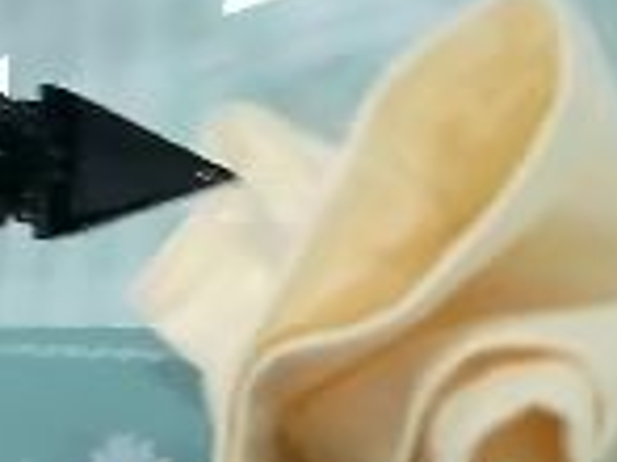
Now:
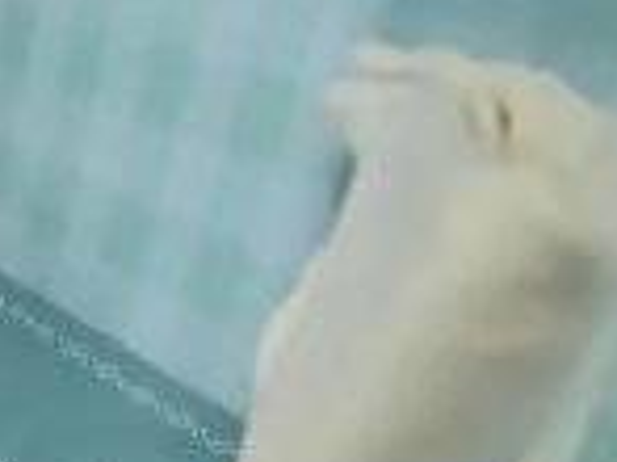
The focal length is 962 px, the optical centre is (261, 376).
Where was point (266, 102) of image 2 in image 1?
[217, 78]
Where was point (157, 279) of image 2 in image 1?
[149, 241]
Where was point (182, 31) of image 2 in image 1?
[152, 61]
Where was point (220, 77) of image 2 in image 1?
[182, 78]
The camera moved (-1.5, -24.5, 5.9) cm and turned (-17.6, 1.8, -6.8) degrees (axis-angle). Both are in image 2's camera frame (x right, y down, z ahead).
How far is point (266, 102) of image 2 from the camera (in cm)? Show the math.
Match in image 1: (217, 78)
Lens distortion: small
Corrected for the turn = (217, 78) rotated by (17.6, -1.8, 6.8) degrees = (238, -299)
Shift in y = -299 - 102 = -401 px
Pixels from centre = -299 - 376 = -675 px
Depth = (focal length * move down - pixels from centre * move ahead) / shift = (962 * (-24.5) - (-675) * 5.9) / (-401) = (-23569 - (-3982.5)) / (-401) = -19586.5 / (-401) = 48.8 cm
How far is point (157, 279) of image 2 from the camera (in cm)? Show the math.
Match in image 1: (149, 241)
Lens distortion: small
Corrected for the turn = (149, 241) rotated by (17.6, -1.8, 6.8) degrees = (143, -102)
Shift in y = -102 - 279 = -381 px
Pixels from centre = -102 - 376 = -478 px
Depth = (focal length * move down - pixels from centre * move ahead) / shift = (962 * (-24.5) - (-478) * 5.9) / (-381) = (-23569 - (-2820.2)) / (-381) = -20748.8 / (-381) = 54.5 cm
